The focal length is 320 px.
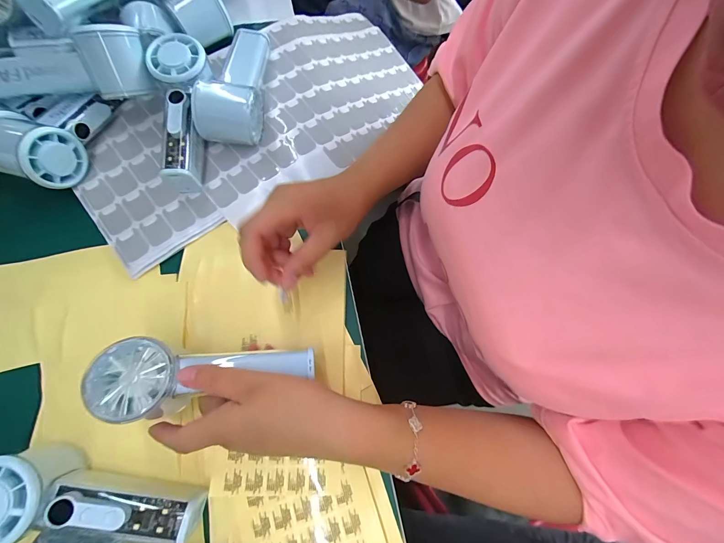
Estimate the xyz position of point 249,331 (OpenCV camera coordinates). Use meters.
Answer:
(-0.105, 0.056, 0.297)

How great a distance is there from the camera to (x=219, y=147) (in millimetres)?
355

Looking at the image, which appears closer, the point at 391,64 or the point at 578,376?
the point at 578,376

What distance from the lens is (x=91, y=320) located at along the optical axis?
0.985ft

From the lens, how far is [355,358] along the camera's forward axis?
11.90 inches

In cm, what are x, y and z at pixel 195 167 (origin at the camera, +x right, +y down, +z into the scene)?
(-17.1, -10.7, 32.5)

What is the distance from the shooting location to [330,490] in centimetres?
25.9

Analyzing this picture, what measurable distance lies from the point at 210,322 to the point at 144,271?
0.297ft

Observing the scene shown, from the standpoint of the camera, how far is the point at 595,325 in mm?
181

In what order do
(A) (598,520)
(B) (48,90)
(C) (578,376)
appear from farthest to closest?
(B) (48,90), (A) (598,520), (C) (578,376)

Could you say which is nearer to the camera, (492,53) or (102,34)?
(492,53)

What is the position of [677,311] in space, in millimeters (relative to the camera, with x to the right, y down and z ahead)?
(155, 20, 156)

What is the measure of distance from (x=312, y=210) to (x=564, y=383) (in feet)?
0.691

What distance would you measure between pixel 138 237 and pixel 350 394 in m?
0.264

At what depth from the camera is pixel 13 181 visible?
0.316 meters

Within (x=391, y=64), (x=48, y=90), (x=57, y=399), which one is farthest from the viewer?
(x=391, y=64)

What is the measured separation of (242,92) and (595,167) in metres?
0.314

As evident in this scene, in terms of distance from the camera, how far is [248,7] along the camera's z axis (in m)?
0.456

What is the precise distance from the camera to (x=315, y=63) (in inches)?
15.98

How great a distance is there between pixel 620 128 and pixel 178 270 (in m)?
0.363

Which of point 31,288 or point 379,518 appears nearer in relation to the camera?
point 379,518

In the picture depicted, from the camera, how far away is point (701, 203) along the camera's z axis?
0.465 feet

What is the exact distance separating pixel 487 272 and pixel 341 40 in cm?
41.0
